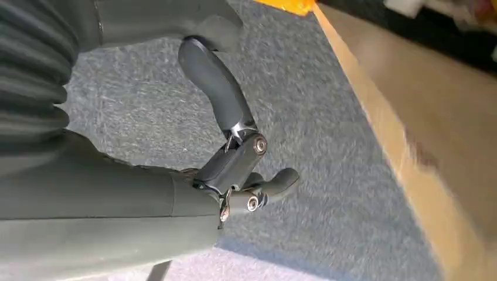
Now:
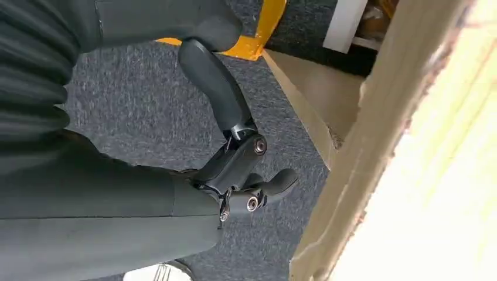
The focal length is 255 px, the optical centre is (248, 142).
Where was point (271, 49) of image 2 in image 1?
[323, 3]
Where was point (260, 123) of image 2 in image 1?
[296, 86]
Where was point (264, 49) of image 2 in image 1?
[315, 2]
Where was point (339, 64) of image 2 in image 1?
[402, 30]
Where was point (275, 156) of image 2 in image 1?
[307, 122]
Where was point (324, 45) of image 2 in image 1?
[386, 3]
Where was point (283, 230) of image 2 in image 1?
[304, 195]
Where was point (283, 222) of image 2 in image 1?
[305, 187]
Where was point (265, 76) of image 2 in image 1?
[311, 35]
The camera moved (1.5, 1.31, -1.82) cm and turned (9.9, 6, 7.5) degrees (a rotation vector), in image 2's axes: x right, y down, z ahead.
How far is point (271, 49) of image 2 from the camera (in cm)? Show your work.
In image 1: (323, 3)
Lens distortion: small
With the camera's turn undone = (323, 3) rotated by (-9.9, -6, -7.5) degrees = (276, 52)
Shift in x = 276 − 271 = 5 px, too small to triangulate
Depth ≈ 73.4 cm
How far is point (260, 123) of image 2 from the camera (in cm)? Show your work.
In image 1: (296, 86)
Lens distortion: small
With the camera's turn undone = (296, 86) rotated by (-9.9, -6, -7.5) degrees = (263, 127)
Shift in y = 127 − 123 = 4 px, too small to triangulate
Depth ≈ 83.6 cm
